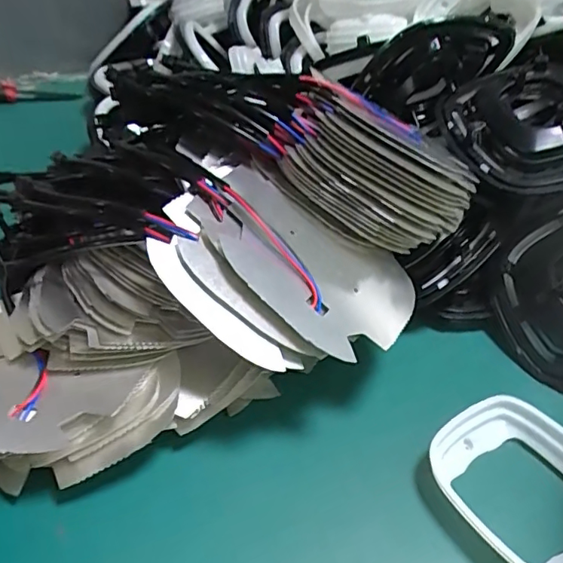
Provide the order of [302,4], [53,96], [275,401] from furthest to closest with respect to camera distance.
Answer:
[53,96] → [302,4] → [275,401]

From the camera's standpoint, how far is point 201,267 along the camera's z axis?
291 mm

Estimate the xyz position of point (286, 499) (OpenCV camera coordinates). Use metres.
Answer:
(0.003, 0.122, 0.301)

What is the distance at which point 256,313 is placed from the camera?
0.950 feet

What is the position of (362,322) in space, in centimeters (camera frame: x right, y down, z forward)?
(4.7, 2.3, 30.9)

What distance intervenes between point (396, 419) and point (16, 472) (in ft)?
0.713

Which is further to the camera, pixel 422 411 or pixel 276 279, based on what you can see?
pixel 422 411

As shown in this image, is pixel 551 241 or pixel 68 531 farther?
pixel 551 241

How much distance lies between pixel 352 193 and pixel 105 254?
0.150 m

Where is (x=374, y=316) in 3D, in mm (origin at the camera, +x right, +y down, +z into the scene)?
(55, 20, 316)

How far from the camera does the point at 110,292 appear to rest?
31.9cm

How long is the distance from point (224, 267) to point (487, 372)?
0.208 m

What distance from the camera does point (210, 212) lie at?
31.3 cm

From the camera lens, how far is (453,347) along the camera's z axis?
0.395 meters

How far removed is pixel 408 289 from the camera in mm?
348

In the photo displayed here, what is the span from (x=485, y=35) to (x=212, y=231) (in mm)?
294

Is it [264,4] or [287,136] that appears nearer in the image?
[287,136]

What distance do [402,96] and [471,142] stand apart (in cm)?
8.7

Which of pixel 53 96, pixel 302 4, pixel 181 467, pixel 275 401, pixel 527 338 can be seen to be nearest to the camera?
pixel 181 467

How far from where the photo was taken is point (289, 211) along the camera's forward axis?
0.338m

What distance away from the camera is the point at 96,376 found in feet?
1.022

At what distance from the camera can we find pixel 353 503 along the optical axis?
0.299 m

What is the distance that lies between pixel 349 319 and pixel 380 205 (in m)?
0.074
